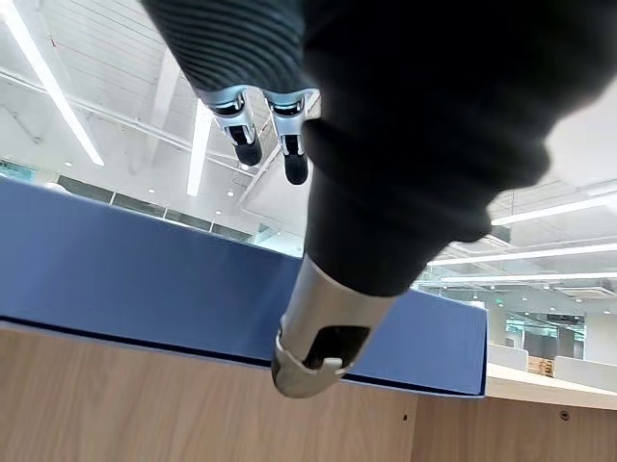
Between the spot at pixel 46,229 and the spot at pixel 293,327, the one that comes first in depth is the spot at pixel 293,327.
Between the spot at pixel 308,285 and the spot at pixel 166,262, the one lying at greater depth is the spot at pixel 166,262.
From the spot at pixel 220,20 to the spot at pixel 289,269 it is 7.1 cm.
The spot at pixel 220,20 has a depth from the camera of 6.1 cm.
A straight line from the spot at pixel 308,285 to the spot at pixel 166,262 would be 6.5 cm long.
